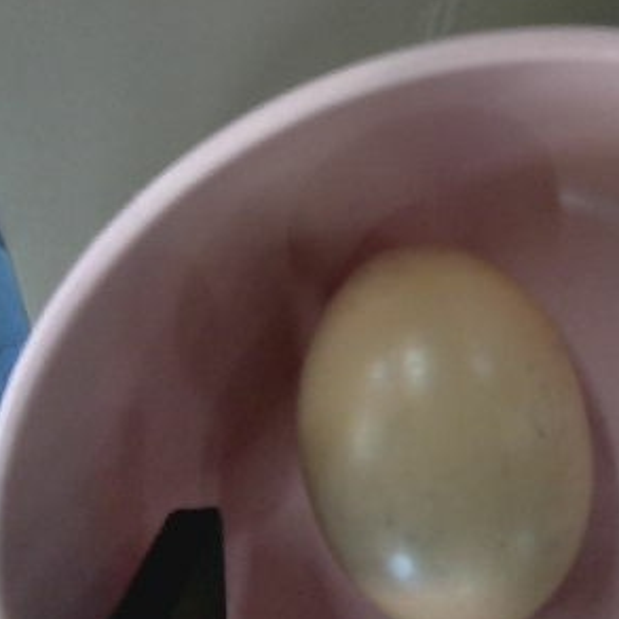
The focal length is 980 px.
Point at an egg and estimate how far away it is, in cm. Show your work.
Position in the image: (444, 440)
Edge pixels: (300, 456), (588, 430)
Size in the image = sqrt((588 - 300)^2 + (456 - 430)^2) = 289 px
True size ≈ 4.4 cm
Distance from the camera = focal length * true size / size in the image = 980 * 4.4 / 289 = 14.9 cm
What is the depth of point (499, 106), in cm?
12.7
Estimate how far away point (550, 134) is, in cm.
13.5
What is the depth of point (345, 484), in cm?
14.3
